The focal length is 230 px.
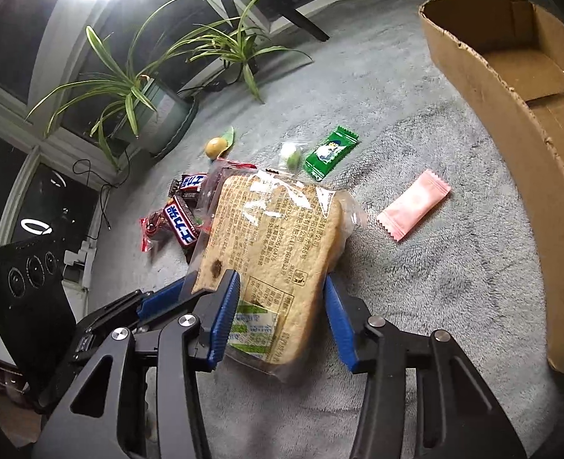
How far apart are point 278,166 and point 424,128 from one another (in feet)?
0.422

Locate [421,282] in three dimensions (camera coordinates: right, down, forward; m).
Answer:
(0.079, 0.031, 0.112)

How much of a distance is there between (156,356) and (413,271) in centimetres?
13.0

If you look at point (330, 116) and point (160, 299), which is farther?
point (330, 116)

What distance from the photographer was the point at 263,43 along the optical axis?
0.332 metres

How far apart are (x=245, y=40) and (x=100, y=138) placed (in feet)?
0.831

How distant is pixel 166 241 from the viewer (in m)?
0.282

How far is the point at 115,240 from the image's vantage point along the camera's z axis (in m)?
0.441

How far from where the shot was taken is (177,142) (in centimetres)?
37.1

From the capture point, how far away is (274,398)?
0.135 meters

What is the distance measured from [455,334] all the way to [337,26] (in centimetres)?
38.0

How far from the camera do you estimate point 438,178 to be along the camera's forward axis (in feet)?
0.392

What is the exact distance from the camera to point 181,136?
36.9 cm

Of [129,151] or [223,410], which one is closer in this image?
[223,410]

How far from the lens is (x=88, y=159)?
1.886 feet

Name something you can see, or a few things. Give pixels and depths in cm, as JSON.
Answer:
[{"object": "plants", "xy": [127, 90], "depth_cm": 28.2}]

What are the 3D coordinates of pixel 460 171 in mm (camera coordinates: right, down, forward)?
(114, -35, 112)

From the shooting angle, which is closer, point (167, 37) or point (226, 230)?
point (226, 230)
